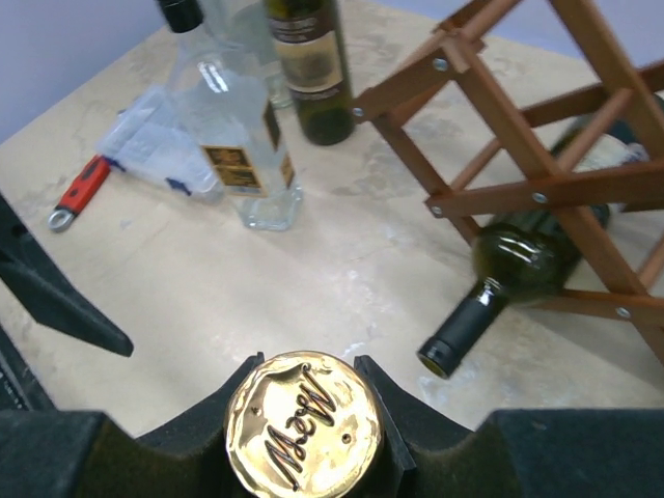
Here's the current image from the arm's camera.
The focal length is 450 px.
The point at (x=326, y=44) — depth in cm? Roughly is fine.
45
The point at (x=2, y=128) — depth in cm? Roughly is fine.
72
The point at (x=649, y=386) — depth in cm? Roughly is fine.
36
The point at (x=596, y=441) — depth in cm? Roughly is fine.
3
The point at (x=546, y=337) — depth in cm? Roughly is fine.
39
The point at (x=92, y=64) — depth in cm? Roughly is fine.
78
